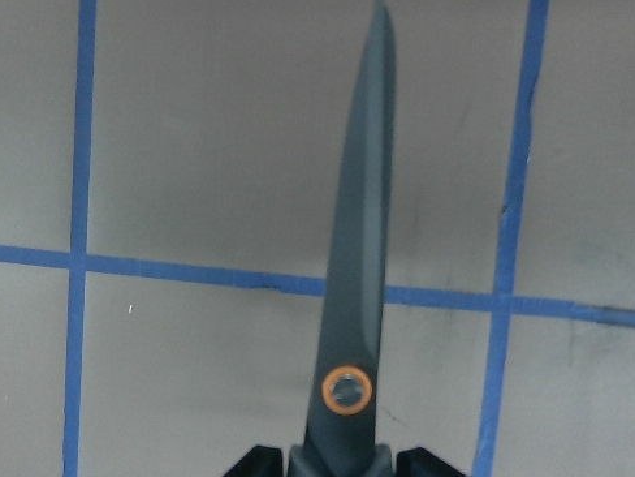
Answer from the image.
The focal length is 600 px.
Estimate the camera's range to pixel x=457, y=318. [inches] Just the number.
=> 13.1
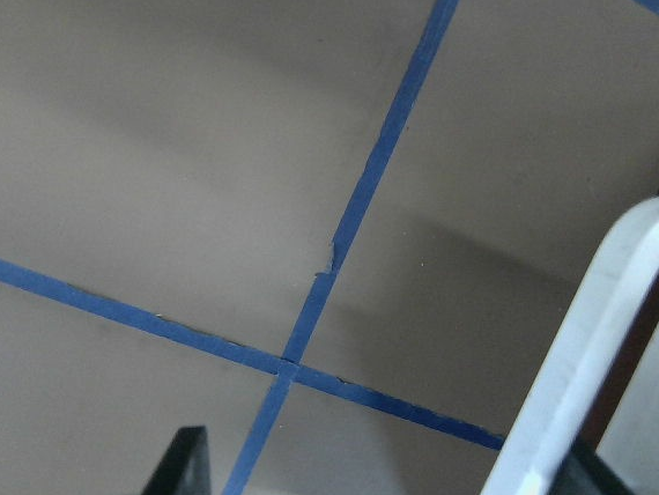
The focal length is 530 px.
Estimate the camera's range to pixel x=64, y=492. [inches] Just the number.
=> 10.9
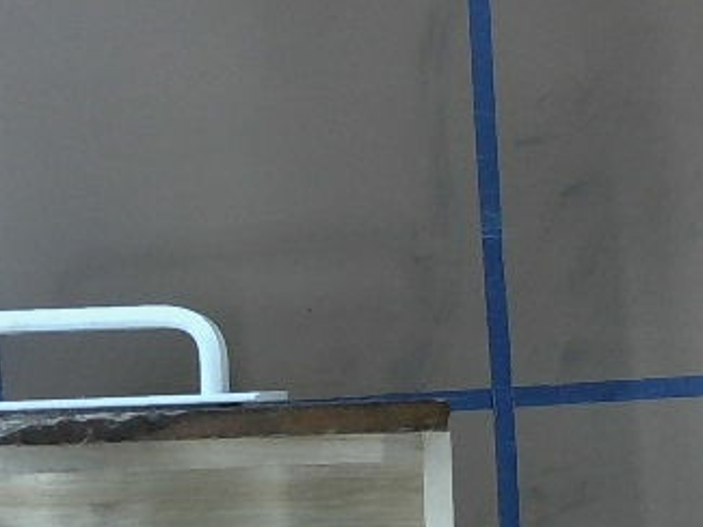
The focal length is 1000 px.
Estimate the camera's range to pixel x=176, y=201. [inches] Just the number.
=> 19.1
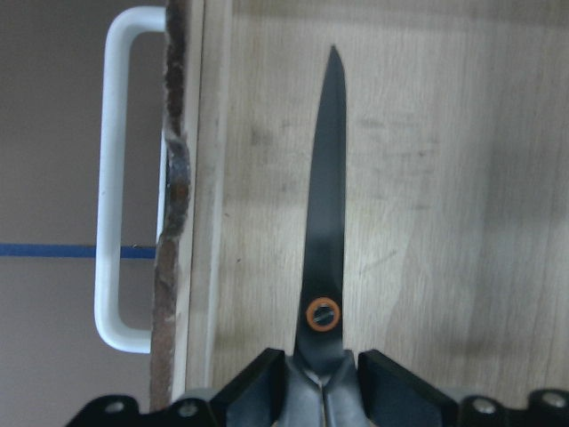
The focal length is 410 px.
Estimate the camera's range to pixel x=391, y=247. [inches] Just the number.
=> 9.7
